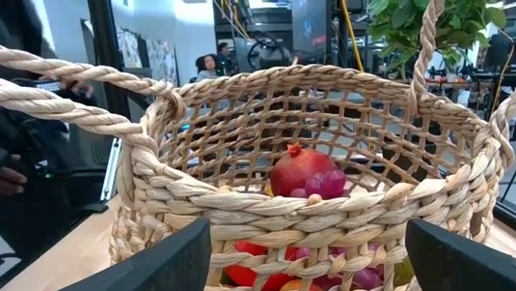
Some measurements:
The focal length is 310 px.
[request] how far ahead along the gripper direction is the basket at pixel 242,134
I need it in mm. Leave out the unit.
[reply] 261
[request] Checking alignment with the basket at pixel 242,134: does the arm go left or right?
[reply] left
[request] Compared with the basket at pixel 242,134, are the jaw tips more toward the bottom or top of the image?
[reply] bottom
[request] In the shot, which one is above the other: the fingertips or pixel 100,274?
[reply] the fingertips
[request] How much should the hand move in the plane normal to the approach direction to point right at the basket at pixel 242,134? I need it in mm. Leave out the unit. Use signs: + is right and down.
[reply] [-59, 27]
